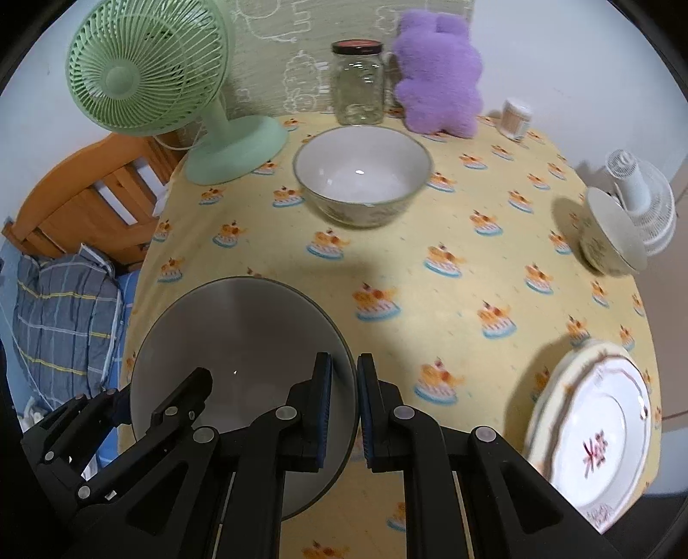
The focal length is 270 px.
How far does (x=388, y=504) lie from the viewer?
15.5cm

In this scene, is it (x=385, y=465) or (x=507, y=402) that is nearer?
(x=385, y=465)

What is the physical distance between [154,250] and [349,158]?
259mm

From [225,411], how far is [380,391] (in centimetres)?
11.1

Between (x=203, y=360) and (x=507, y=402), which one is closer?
(x=203, y=360)

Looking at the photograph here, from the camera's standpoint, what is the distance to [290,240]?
0.260 meters

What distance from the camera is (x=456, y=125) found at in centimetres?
30.7

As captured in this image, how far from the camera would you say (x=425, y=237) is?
253 mm

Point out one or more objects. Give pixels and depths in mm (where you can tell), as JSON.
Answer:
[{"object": "plate", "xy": [602, 425]}, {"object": "small bowl", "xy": [610, 240]}, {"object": "table", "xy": [430, 301], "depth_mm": 224}, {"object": "patterned bowl", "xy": [361, 171], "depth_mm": 257}]

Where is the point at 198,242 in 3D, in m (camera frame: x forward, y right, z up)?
(0.268, -0.165, 0.060)

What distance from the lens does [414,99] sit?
0.290m

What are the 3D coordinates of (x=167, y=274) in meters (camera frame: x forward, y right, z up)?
(0.252, -0.197, 0.023)

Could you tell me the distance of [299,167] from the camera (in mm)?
215

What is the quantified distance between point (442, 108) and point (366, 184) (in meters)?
0.191

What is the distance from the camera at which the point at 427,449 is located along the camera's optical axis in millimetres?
61

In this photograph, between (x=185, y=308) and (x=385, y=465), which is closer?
(x=385, y=465)

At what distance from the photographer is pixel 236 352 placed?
15.3 centimetres

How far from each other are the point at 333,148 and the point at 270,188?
0.322 feet
